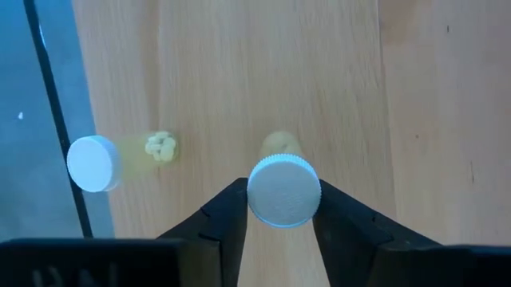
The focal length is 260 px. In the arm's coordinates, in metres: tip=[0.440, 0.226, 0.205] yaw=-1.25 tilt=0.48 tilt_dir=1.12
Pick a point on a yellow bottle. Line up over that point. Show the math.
Yellow bottle: pixel (283, 190)
Where the gripper would land: (281, 191)
Error right in the image ≈ 0.006 m
Error up in the image ≈ 0.004 m
Image right, in the arm's axes = (cos(yaw), sin(yaw)) = (cos(-1.25), sin(-1.25)) = (0.315, -0.949)
Image up, in the arm's axes = (-sin(yaw), cos(yaw)) = (0.949, 0.315)
Move = error right × image right + error up × image up = 0.006 × (0.315, -0.949) + 0.004 × (0.949, 0.315) = (0.006, -0.004) m
Goal = tip + move = (0.440, 0.226) + (0.006, -0.004) = (0.446, 0.222) m
Distance to move = √(0.006² + (-0.004)²) = 0.007 m
Already lined up (within 0.02 m)? 0.007 < 0.02, so yes
